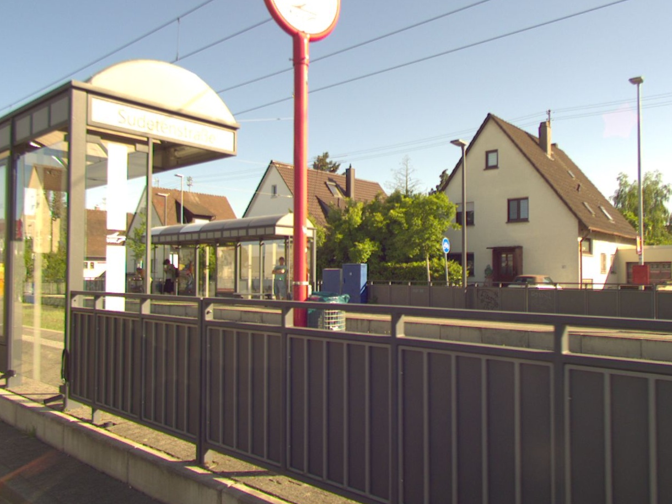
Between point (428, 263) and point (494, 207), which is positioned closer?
point (428, 263)

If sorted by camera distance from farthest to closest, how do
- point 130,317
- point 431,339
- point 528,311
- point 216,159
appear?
point 130,317
point 528,311
point 431,339
point 216,159

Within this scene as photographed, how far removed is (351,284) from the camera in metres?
16.9

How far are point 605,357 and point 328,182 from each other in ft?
122

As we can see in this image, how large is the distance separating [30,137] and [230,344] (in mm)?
6356

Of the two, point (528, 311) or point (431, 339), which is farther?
point (528, 311)

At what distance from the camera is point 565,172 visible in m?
33.3

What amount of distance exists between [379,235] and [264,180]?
1638cm

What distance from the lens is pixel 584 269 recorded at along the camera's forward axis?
27151 mm

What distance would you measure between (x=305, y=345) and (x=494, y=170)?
22.5 m

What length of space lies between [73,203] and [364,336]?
946 cm

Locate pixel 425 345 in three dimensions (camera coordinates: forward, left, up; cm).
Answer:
(1055, -172, -175)

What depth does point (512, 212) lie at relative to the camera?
29.3 m

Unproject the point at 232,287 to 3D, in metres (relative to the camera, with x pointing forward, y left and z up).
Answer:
(21.41, 3.99, -1.33)

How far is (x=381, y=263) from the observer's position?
30.1 m

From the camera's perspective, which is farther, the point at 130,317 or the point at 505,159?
the point at 505,159

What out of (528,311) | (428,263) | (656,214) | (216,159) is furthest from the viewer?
(656,214)

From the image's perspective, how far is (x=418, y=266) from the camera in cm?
2675

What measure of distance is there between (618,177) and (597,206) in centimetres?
3219

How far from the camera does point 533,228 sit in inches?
1110

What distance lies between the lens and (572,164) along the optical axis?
37.8m

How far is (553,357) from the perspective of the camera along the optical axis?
8987 mm

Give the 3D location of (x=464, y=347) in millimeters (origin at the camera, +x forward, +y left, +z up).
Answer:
(10187, -2397, -1721)
